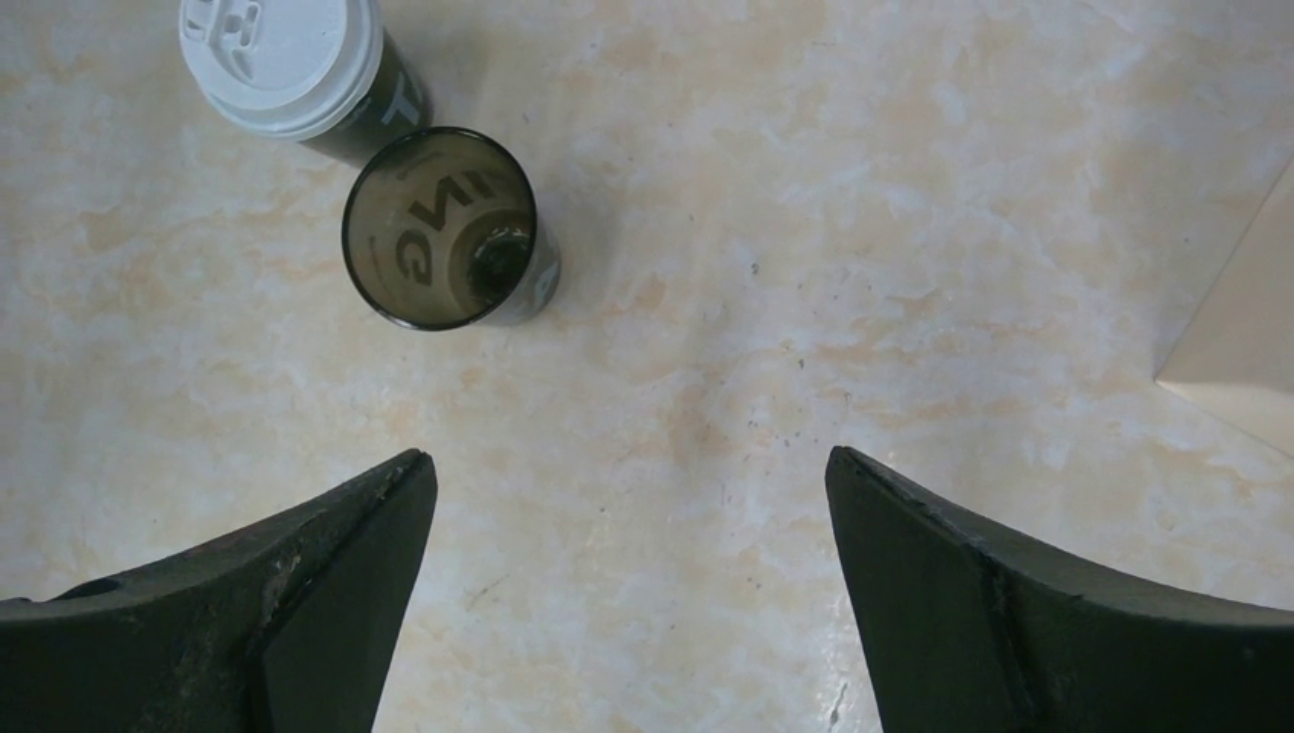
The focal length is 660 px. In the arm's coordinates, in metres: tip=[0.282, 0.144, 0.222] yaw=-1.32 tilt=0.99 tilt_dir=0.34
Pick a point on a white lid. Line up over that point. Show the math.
White lid: at (281, 54)
Where the gripper would land: (690, 455)
Gap right in the image ≈ -0.172 m
Gap up in the image ≈ 0.175 m
Image right, in the arm's axes = (cos(yaw), sin(yaw)) = (cos(-1.32), sin(-1.32)) = (0.248, -0.969)
Image up, in the arm's axes = (-sin(yaw), cos(yaw)) = (0.969, 0.248)
Move = gap right · image right + gap up · image up = -0.172 · (0.248, -0.969) + 0.175 · (0.969, 0.248) = (0.127, 0.210) m
Target = tip + move = (0.282, 0.144) + (0.127, 0.210) = (0.409, 0.354) m
Distance to move = √(0.127² + 0.210²) = 0.245 m
Already lined up (within 0.02 m)? 0.245 ≥ 0.02, so no
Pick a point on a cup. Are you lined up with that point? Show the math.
Cup: at (446, 243)
Where the gripper would land: (690, 455)
Gap right in the image ≈ -0.129 m
Gap up in the image ≈ 0.114 m
Image right, in the arm's axes = (cos(yaw), sin(yaw)) = (cos(-1.32), sin(-1.32)) = (0.248, -0.969)
Image up, in the arm's axes = (-sin(yaw), cos(yaw)) = (0.969, 0.248)
Move = gap right · image right + gap up · image up = -0.129 · (0.248, -0.969) + 0.114 · (0.969, 0.248) = (0.078, 0.153) m
Target = tip + move = (0.282, 0.144) + (0.078, 0.153) = (0.360, 0.297) m
Distance to move = √(0.078² + 0.153²) = 0.172 m
Lined up (within 0.02 m)? 0.172 ≥ 0.02, so no
